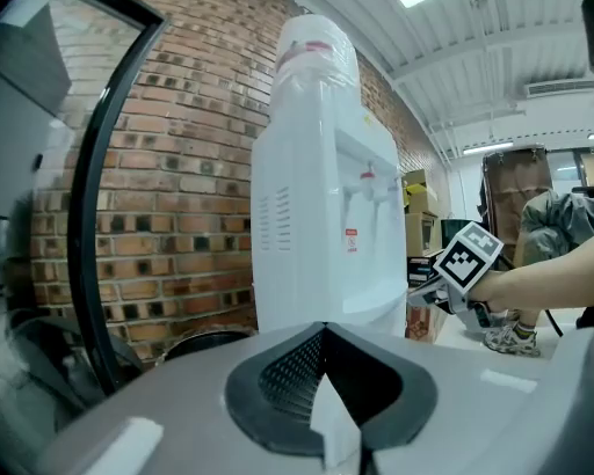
Prompt: Am I right that the spot at [281, 276] is closer to the camera than the spot at [265, 307], or not?
Response: Yes.

Prompt: Tell me the distance between the spot at [405, 199] and the dispenser located at [323, 185].
Response: 0.799 m.

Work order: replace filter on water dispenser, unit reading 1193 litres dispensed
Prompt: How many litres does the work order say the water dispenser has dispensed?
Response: The work order says it has dispensed 1193 litres.

Prompt: Depth check: which is nearer the camera, the spot at [273, 336] or the dispenser located at [323, 185]?
Response: The spot at [273, 336].

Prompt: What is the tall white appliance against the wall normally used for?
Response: Dispensing drinking water

Prompt: Order the spot at [263, 139] and the spot at [405, 199] by distance to the camera: which is closest?
Response: The spot at [263, 139].

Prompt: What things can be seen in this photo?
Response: Water dispenser, brick wall, boxes, a person's arm, a shoe, a black-and-white marker

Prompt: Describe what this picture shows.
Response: A white water dispenser stands by a brick wall while a person on the right holds a device with a black-and-white square marker on it.

